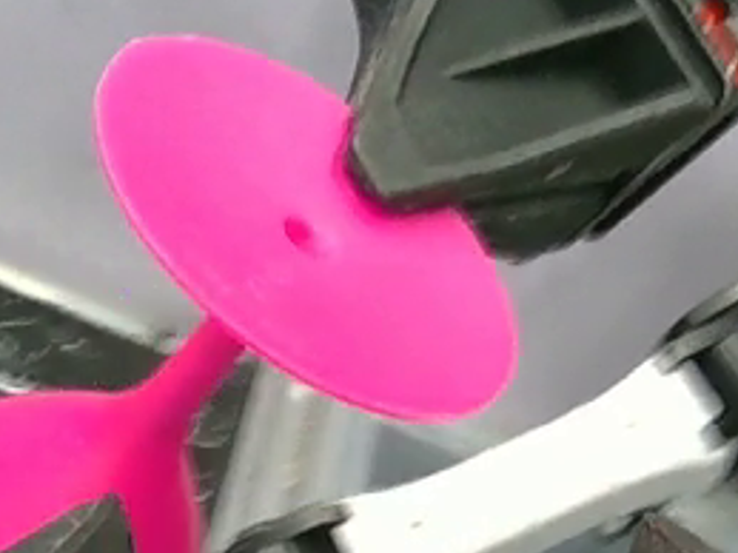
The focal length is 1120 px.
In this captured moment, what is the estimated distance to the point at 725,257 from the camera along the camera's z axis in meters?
0.738

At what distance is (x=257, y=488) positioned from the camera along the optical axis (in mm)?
718

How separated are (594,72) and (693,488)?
1.238 feet

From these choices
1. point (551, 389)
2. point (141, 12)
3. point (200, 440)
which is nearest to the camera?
point (141, 12)

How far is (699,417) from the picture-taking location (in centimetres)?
54.4

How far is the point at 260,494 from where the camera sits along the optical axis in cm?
71.7

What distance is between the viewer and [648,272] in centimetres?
75.6

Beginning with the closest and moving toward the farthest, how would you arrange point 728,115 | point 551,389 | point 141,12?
point 728,115 < point 141,12 < point 551,389

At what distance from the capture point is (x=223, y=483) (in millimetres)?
711

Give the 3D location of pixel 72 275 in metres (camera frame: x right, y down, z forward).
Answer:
(-0.205, 0.000, 0.778)

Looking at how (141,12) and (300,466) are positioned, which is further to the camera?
(300,466)

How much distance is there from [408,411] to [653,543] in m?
0.035

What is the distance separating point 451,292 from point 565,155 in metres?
0.045

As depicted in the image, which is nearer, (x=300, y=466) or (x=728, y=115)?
(x=728, y=115)

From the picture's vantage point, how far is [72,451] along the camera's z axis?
0.191 metres

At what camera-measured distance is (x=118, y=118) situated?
0.149 meters

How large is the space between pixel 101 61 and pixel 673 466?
408 millimetres

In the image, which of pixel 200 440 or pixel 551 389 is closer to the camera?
pixel 200 440

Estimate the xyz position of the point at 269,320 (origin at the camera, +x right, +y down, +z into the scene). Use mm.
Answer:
(-12, 6, 140)

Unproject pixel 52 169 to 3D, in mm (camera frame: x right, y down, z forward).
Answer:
(-206, -68, 741)

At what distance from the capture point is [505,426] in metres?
0.865

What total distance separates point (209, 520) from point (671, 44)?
1.732 feet

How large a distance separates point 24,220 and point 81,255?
1.72 inches
